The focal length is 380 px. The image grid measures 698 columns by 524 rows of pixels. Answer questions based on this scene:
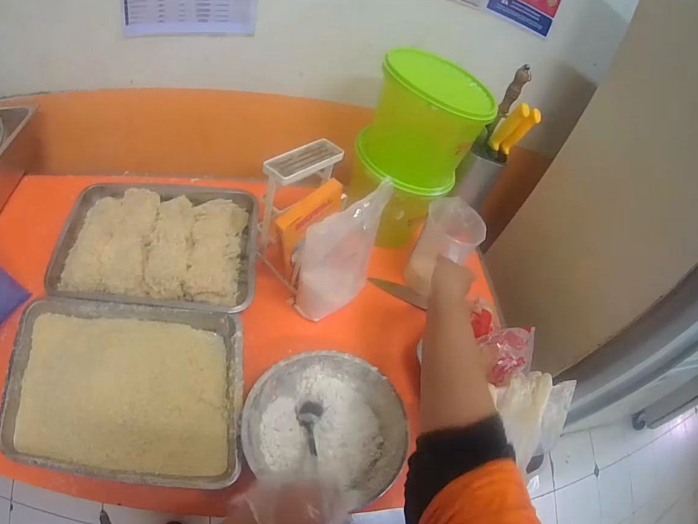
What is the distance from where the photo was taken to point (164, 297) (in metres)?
0.553

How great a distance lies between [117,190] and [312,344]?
501 millimetres

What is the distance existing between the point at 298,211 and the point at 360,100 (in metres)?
0.455

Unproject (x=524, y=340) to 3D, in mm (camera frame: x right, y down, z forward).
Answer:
(305, 129, 578)

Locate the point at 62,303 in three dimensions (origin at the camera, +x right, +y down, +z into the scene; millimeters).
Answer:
(-459, 67, 473)

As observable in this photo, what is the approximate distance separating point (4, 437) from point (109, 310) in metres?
0.280

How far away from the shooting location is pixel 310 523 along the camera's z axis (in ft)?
0.998

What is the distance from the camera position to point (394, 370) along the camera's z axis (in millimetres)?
643

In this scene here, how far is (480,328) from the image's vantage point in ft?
1.943

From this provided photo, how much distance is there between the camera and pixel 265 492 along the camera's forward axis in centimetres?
32.4

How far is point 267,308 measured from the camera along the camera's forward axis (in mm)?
647

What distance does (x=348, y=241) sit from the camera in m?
0.522

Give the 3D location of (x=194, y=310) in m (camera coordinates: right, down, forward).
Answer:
(-0.240, 0.077, 0.546)

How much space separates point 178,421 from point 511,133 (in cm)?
77.4

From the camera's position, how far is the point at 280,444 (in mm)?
486

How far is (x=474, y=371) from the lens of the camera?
0.404 meters
